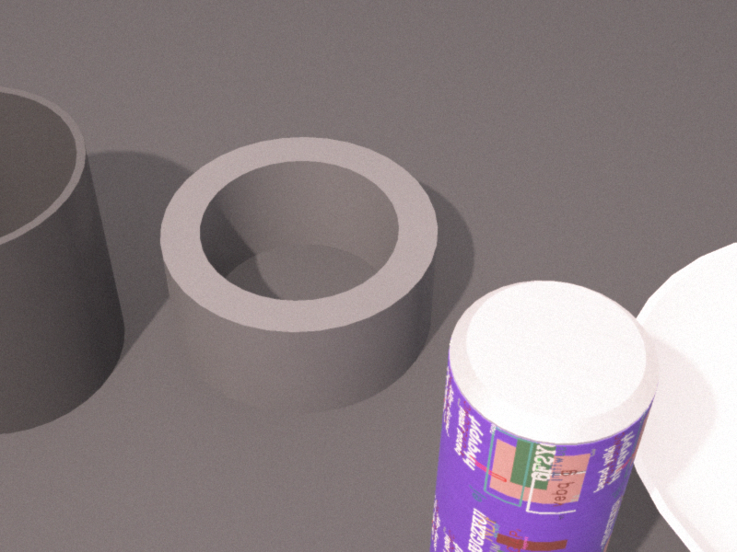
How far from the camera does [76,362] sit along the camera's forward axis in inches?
16.84

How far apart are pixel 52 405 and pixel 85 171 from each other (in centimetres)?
9.4

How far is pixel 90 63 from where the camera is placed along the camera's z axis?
1.935 ft

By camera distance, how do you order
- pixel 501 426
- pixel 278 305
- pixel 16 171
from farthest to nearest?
pixel 16 171 > pixel 278 305 > pixel 501 426

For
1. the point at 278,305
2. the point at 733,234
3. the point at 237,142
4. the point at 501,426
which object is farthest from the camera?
the point at 237,142

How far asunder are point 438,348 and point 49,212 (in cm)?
16.5

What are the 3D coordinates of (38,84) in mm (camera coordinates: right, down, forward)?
(-165, -96, 578)

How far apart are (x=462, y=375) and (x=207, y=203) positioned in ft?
0.63

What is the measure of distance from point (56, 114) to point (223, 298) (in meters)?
0.09

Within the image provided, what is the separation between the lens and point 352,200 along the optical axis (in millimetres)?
477

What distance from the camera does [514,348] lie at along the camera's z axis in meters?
0.29

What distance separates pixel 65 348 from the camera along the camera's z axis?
0.42 m

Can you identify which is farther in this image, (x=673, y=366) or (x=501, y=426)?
(x=673, y=366)

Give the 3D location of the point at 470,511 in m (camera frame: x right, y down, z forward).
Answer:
(0.028, 0.064, 0.314)

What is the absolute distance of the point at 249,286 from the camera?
48.6cm

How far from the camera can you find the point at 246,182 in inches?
18.37

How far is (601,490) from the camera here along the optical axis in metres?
0.30

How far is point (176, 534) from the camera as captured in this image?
0.41 m

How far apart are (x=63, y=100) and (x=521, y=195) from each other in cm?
22.9

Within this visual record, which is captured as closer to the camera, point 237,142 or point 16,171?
point 16,171

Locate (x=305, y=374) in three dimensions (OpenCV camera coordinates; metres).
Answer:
(-0.023, 0.036, 0.425)

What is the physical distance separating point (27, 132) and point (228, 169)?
0.257 feet

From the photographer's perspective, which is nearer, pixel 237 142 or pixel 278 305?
pixel 278 305
